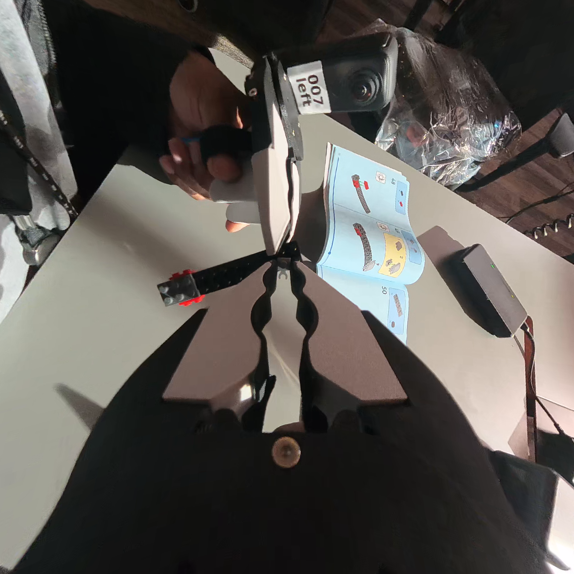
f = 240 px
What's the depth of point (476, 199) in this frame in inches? 68.5 in.
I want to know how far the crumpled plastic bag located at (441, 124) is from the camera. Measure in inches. 24.6 in.
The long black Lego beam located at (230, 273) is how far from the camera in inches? 6.1 in.
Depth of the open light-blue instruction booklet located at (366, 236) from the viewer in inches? 11.0 in.
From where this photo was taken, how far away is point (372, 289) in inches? 11.5 in.
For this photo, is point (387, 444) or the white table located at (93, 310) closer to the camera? Point (387, 444).
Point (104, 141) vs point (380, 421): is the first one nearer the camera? No.
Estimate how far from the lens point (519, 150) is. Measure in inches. 83.4 in.
